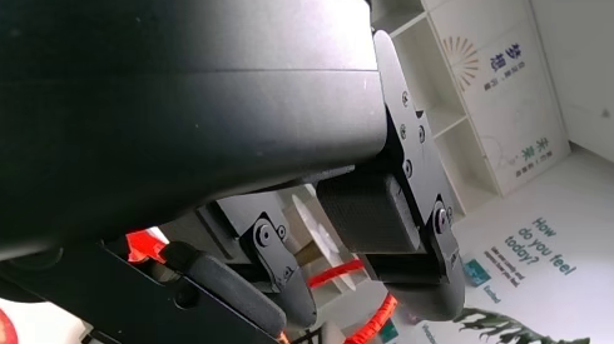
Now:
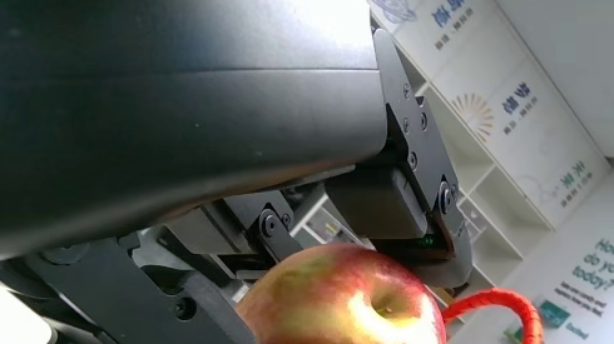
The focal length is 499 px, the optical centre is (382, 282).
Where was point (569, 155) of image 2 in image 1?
[537, 129]
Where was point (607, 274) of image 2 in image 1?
[534, 251]
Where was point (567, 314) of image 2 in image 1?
[488, 277]
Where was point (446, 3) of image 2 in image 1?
out of view
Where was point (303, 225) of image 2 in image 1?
hidden
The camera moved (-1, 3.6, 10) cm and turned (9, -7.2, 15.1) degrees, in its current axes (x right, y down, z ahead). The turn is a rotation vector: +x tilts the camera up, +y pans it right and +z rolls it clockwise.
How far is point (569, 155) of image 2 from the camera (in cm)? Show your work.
Same point in image 1: (537, 129)
Lens distortion: small
Corrected for the turn = (537, 129) rotated by (-9, 7.2, -15.1) degrees = (564, 163)
Parallax in y = 163 - 155 = 8 px, too small to triangulate
Depth ≈ 393.5 cm
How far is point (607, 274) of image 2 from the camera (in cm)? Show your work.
Same point in image 1: (534, 251)
Lens distortion: small
Corrected for the turn = (534, 251) rotated by (-9, 7.2, -15.1) degrees = (601, 280)
Parallax in x = 601 - 607 = -6 px, too small to triangulate
Depth ≈ 343.0 cm
